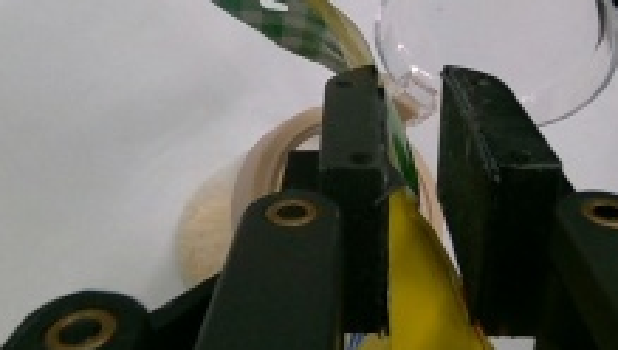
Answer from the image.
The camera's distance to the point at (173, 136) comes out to 295 millimetres.
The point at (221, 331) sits 60 millimetres from the camera.
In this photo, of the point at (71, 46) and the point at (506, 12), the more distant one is the point at (71, 46).
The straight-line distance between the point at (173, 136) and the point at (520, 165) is 236 millimetres.
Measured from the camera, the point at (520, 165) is 78 millimetres away.
